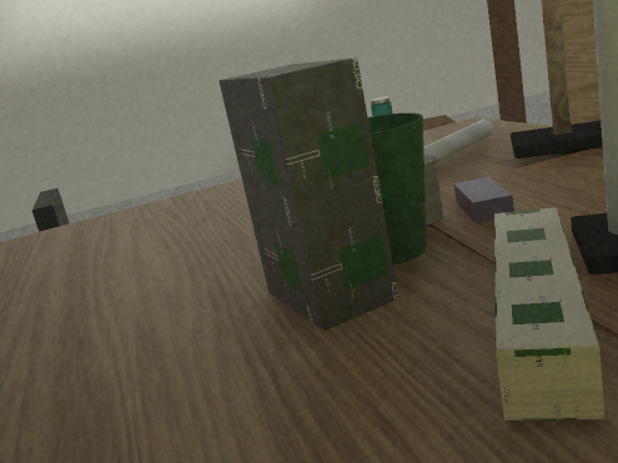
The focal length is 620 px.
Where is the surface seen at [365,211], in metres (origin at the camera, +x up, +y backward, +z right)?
(0.013, -0.410, 0.037)

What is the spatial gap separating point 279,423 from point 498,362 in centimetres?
12.0

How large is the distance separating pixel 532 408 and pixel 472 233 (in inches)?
10.00

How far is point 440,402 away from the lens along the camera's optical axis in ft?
1.03

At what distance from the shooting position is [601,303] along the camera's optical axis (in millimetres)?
367

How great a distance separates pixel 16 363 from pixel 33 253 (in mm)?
319

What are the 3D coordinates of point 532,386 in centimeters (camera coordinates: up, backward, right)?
(-6.9, -27.6, 10.0)

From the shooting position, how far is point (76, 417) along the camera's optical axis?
377 millimetres

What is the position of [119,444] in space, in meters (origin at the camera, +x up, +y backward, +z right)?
(-0.114, -0.341, -0.101)

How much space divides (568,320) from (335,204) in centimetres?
16.5

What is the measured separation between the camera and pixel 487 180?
1.935ft

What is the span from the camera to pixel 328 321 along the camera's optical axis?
41.4cm

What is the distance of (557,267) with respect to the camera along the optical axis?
338mm

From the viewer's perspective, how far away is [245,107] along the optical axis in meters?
0.41

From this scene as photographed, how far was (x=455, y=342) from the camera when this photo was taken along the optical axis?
1.202 ft

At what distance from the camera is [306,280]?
412 millimetres
